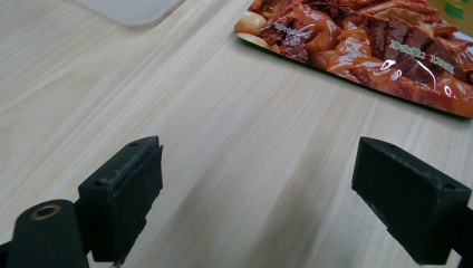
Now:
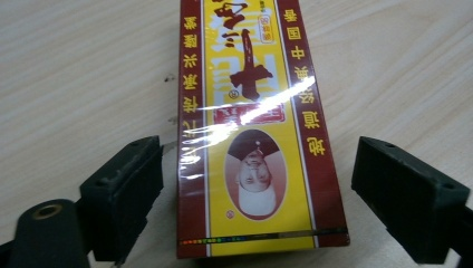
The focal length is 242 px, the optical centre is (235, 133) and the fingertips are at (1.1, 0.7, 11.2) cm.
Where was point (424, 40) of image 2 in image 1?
[87, 101]
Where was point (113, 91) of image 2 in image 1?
out of view
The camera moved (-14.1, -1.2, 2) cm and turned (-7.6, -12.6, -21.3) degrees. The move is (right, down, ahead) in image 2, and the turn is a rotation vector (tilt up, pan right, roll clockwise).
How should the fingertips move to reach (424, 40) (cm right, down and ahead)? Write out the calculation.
In image 1: (87, 101)
Lens distortion: small
Without the rotation = (87, 101) rotated by (7.6, 12.6, 21.3) degrees = (173, 33)
Shift in x = 173 - 424 = -251 px
Pixels from centre = 173 - 235 = -62 px
Depth = (focal length × move right - pixels from centre × move ahead) / shift = (242 × (-14.1) - (-62) × 2) / (-251) = (-3412.2 - (-124)) / (-251) = -3288.2 / (-251) = 13.1 cm
Right of the camera = (x - centre x) × depth / focal length = (424 - 235) × 13.1 / 242 = 10.2 cm
Down from the camera = (y - centre y) × depth / focal length = (40 - 133) × 13.1 / 242 = -5.0 cm
Offset = (right, down, depth) - fingertips = (10.2, -5.0, 13.1) - (1.1, 0.7, 11.2) = (9.1, -5.7, 1.9) cm
Between the fingers? no
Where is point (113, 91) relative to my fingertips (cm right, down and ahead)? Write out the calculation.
In image 1: out of view, so can't triangulate
Depth by eye ≈ 13.4 cm
Right of the camera = (x - centre x) × depth / focal length = (113 - 235) × 13.4 / 242 = -6.8 cm
Down from the camera = (y - centre y) × depth / focal length = (91 - 133) × 13.4 / 242 = -2.3 cm
Offset = (right, down, depth) - fingertips = (-6.8, -2.3, 13.4) - (1.1, 0.7, 11.2) = (-7.9, -3.0, 2.2) cm
Between the fingers? no
